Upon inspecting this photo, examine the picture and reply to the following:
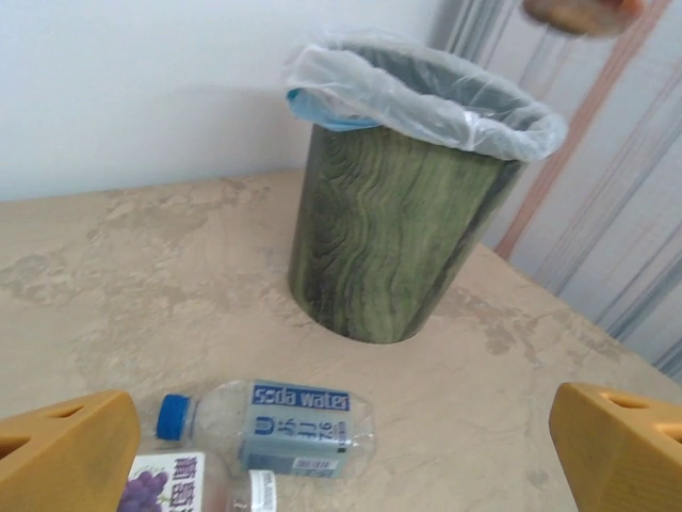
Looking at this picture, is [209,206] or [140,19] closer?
[140,19]

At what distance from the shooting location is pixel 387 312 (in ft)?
1.415

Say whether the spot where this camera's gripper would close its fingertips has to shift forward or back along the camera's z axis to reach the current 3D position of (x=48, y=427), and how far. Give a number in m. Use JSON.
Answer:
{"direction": "back", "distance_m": 0.019}

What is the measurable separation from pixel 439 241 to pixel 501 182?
0.237ft

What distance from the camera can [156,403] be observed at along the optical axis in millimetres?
344

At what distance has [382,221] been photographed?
0.366m

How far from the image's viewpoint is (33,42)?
444 millimetres

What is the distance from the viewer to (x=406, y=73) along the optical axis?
0.485 meters

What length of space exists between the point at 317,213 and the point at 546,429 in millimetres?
327

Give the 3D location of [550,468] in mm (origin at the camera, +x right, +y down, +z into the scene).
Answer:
(204, 206, 393)

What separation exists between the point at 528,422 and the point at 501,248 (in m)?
0.410

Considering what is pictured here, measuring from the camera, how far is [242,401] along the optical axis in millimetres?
309

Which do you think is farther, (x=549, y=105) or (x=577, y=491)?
(x=549, y=105)

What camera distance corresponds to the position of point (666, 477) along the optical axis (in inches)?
2.38

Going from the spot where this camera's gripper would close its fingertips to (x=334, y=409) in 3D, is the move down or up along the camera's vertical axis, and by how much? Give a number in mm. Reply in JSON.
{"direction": "down", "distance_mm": 85}

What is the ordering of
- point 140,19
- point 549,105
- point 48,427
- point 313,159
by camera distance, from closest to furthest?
point 48,427 < point 313,159 < point 140,19 < point 549,105

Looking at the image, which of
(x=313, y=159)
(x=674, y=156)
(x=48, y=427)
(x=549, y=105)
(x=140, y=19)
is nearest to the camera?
(x=48, y=427)

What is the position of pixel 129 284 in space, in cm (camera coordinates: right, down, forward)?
(-22.1, 3.3, 44.2)

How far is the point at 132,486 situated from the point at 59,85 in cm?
45.4

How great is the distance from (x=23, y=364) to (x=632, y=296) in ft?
2.519

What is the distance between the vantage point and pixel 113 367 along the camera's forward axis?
360mm

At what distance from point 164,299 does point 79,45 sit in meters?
0.309

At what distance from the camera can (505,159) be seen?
0.315 meters

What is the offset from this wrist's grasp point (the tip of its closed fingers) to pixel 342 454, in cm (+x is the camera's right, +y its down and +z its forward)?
(0.4, 11.4, 21.1)

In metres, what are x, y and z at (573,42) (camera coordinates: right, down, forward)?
(0.361, -0.321, 0.625)

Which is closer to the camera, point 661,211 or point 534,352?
point 534,352

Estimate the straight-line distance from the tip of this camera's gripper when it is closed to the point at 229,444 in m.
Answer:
0.232
